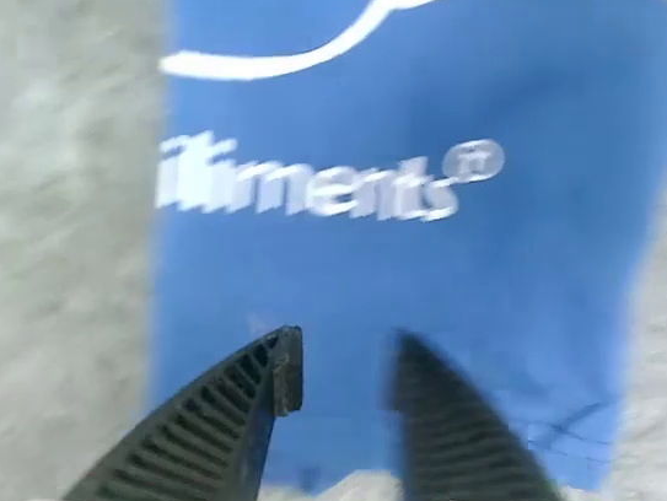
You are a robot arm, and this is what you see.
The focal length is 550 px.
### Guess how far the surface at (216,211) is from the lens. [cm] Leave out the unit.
18.0

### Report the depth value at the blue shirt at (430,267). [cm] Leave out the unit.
18.7

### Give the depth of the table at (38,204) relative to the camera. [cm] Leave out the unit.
17.4

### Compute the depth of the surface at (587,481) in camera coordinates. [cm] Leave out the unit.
17.9

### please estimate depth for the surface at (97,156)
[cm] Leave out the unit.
17.2

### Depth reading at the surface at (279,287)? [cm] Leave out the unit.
18.8

